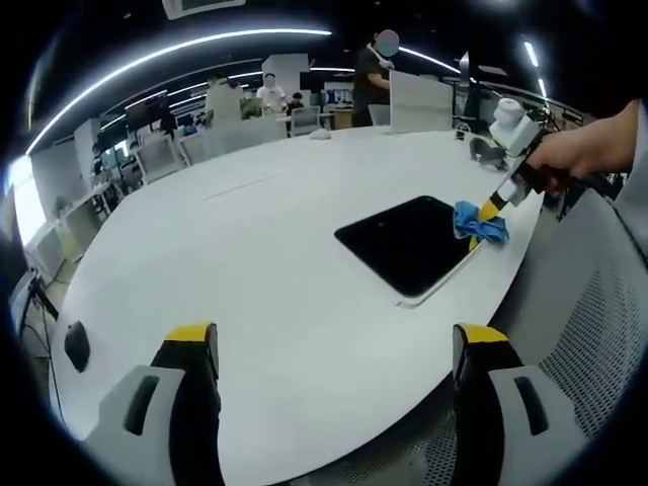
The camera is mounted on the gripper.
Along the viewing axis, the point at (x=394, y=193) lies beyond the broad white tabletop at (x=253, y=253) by 120 mm.
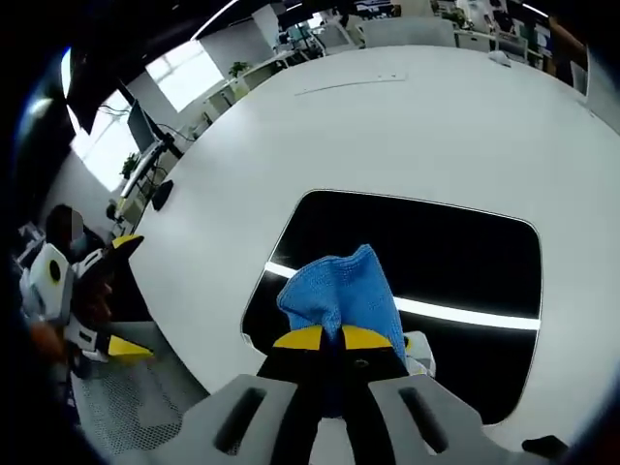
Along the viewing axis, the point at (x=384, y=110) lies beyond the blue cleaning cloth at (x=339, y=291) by 144 mm.
